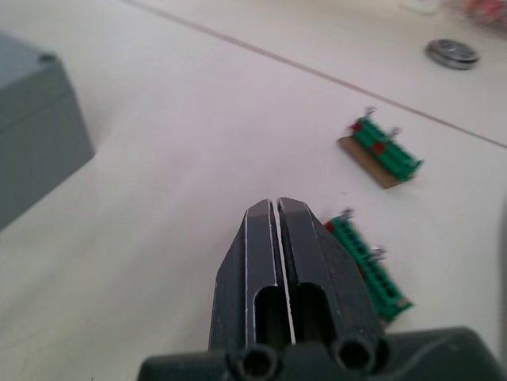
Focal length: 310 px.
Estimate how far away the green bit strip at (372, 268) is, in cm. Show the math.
Real size: about 4.5 cm
Opposite edges: (341, 213), (398, 314)
Size in the image = sqrt((398 - 341)^2 + (314 - 213)^2) = 116 px
Depth = focal length * real size / size in the image = 310 * 4.5 / 116 = 12.0 cm
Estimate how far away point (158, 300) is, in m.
0.12
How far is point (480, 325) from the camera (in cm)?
13.2
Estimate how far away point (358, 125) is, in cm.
18.5
